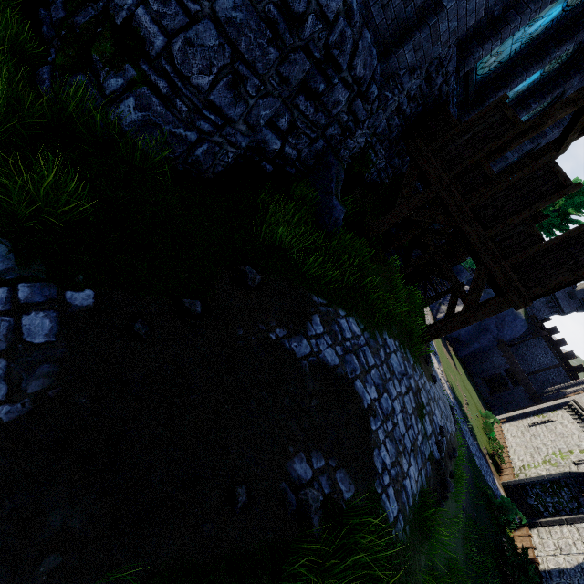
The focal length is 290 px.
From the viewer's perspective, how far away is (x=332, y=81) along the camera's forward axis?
5523 mm

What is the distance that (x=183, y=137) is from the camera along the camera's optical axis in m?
4.38

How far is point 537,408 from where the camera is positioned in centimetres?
3212

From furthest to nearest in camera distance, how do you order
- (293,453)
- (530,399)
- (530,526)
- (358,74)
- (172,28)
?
(530,399) > (530,526) > (358,74) > (172,28) > (293,453)

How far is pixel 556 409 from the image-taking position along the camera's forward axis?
31.2m

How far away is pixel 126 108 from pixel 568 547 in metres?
27.0

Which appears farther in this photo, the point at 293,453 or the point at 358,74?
the point at 358,74

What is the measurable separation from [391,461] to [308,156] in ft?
21.5

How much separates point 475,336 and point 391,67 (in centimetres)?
4260

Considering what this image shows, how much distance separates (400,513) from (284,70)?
682 cm

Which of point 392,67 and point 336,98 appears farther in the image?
point 392,67

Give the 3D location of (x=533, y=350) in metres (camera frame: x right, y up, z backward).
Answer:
(36.27, -8.84, -43.88)

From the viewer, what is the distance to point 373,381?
17.0 ft

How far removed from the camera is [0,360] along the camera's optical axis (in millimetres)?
2387

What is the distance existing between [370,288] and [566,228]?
27.8 metres

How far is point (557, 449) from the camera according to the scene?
24.7 metres

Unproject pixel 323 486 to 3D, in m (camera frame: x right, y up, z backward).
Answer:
(0.37, -2.29, -3.44)

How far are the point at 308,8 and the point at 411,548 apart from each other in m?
7.78

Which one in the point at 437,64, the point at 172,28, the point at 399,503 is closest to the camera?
the point at 172,28

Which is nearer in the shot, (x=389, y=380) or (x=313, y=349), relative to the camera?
(x=313, y=349)

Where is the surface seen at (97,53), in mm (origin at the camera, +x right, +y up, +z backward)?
(-2602, 3187, -3900)

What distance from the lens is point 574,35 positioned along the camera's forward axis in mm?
9414

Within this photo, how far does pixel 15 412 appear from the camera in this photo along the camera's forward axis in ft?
7.47
